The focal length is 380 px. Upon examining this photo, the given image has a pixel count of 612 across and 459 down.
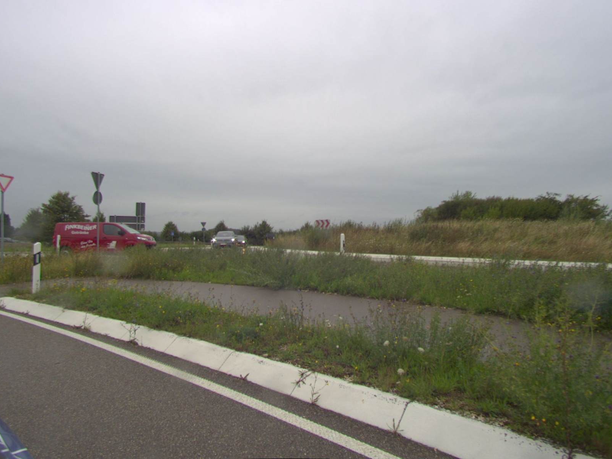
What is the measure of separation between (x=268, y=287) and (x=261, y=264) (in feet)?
4.72

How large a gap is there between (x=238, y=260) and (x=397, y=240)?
1318cm

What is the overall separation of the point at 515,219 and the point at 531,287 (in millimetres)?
28721

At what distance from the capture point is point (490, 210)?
32824 mm

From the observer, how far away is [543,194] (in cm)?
3450

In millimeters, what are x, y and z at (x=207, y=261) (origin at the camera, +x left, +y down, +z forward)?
(3000, 953, 11469)

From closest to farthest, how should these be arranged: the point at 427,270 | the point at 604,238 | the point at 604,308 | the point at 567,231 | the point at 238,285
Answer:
the point at 604,308 < the point at 427,270 < the point at 238,285 < the point at 604,238 < the point at 567,231

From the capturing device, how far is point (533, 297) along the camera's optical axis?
5.75m

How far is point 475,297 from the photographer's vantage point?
22.1 ft

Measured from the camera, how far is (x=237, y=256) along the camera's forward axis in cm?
1260

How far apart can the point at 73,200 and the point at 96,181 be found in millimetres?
26292

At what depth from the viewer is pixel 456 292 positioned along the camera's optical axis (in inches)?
285

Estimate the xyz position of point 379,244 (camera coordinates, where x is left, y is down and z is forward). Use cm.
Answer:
(-429, 86, 2255)

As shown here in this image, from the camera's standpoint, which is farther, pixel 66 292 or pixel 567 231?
pixel 567 231

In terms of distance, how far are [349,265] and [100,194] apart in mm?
12847

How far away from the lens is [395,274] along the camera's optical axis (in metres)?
8.23

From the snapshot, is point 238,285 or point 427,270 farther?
point 238,285

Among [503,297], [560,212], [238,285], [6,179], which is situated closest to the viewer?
[503,297]

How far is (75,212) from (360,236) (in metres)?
29.5

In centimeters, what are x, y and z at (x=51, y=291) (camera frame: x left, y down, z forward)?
(551, 131, 806)

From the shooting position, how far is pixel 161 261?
453 inches

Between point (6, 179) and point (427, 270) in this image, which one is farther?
point (6, 179)

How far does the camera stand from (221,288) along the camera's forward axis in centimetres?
969
